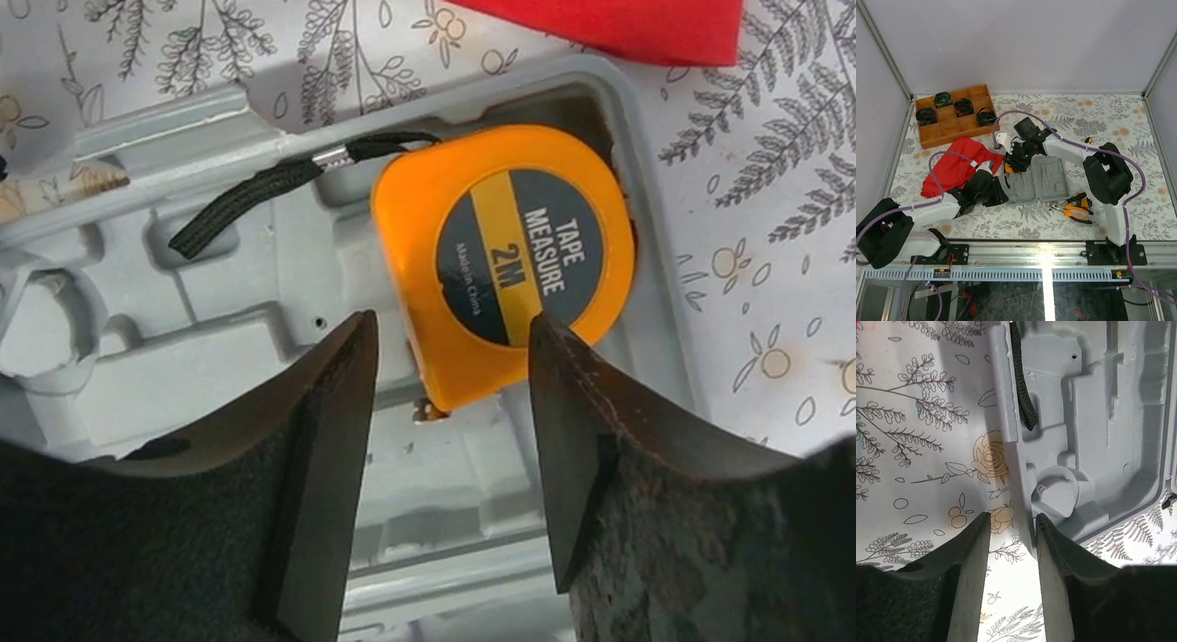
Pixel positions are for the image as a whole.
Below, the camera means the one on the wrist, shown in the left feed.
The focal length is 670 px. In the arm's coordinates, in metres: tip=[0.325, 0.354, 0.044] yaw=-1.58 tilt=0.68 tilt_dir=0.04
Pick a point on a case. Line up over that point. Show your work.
Case: pixel (228, 319)
Where the gripper would land: (452, 322)
Gap right in the picture ≈ -0.061 m
Gap up in the picture ≈ -0.008 m
Picture right, in the arm's axes = (cos(yaw), sin(yaw)) = (cos(-1.58), sin(-1.58)) = (-0.009, -1.000)
Picture up, in the arm's axes = (-sin(yaw), cos(yaw)) = (1.000, -0.009)
Move = gap right · picture right + gap up · picture up = -0.061 · (-0.009, -1.000) + (-0.008) · (1.000, -0.009) = (-0.007, 0.061) m
Target = tip + move = (0.325, 0.354) + (-0.007, 0.061) = (0.318, 0.415) m
Distance to move = √((-0.007)² + 0.061²) = 0.061 m
Lined up to begin with (within 0.02 m)? 0.061 ≥ 0.02, so no
